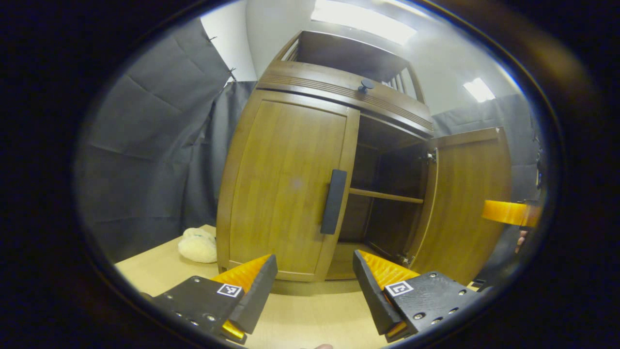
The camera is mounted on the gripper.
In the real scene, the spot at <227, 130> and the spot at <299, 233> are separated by 0.950 metres, point to point.
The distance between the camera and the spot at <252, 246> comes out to 0.155 metres.
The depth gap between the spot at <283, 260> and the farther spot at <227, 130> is 0.694 metres.
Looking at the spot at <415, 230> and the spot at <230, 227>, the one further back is the spot at <415, 230>.
